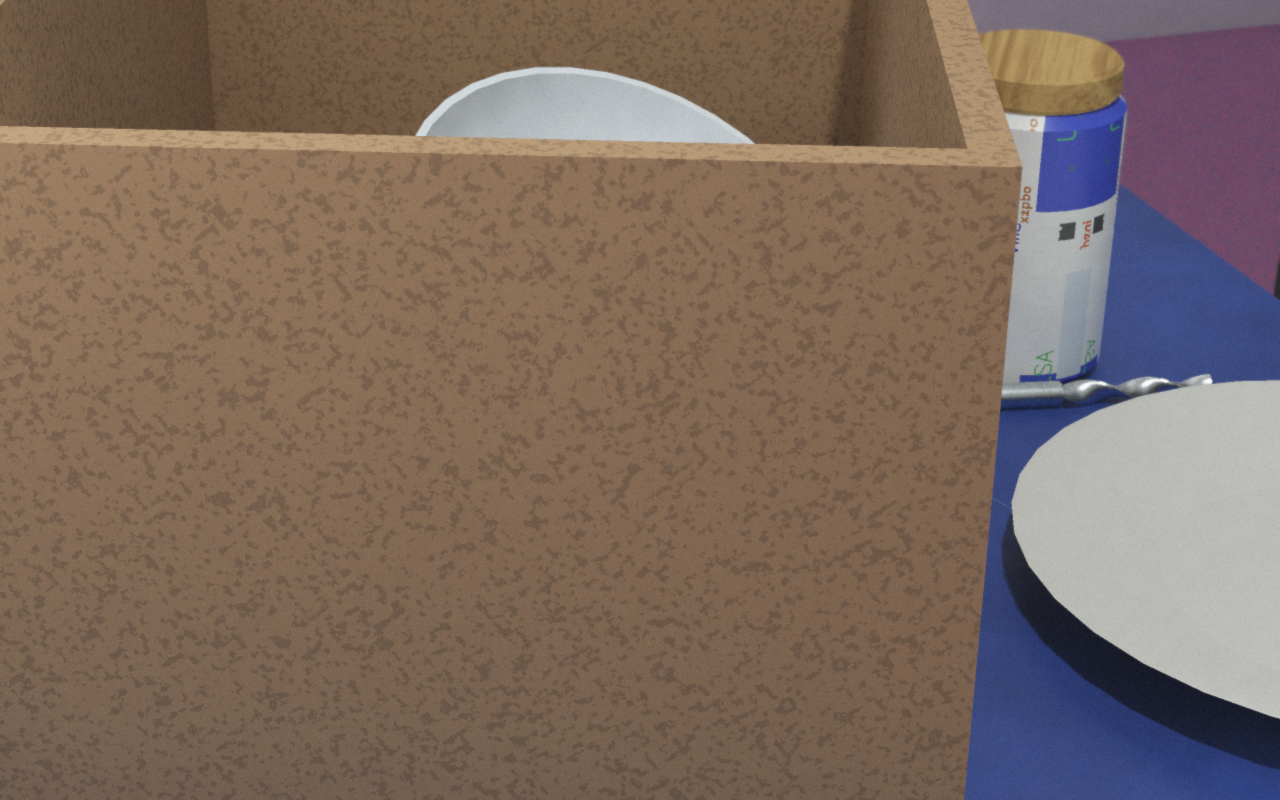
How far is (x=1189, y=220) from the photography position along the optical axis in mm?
3606

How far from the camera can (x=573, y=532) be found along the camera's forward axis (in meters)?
0.61

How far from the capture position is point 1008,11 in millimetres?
4346

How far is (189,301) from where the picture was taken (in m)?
0.58

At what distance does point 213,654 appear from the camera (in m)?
0.63

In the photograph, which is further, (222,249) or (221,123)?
(221,123)

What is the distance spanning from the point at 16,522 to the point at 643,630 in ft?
0.57

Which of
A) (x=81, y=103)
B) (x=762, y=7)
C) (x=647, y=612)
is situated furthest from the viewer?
(x=762, y=7)

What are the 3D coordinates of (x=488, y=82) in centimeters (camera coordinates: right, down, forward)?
(-5.5, -11.6, 82.9)

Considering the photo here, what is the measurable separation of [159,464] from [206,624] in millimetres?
50

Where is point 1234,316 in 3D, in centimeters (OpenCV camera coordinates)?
(26.7, -3.8, 102.3)

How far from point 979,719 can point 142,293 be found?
30.9cm

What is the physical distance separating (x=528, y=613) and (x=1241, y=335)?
1.610ft

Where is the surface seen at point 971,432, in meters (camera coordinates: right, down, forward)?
(0.086, 0.008, 0.594)

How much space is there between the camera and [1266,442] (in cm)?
88.7

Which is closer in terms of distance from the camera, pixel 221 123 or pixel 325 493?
pixel 325 493

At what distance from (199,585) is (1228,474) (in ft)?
1.40

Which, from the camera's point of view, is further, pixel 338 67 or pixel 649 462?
pixel 338 67

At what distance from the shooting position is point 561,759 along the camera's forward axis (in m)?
0.64

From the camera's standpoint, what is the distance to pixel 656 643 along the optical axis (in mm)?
626

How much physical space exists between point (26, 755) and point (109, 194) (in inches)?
6.94

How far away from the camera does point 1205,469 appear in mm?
872

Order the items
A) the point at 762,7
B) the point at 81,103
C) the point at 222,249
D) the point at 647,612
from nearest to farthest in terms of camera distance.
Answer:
the point at 222,249 < the point at 647,612 < the point at 81,103 < the point at 762,7
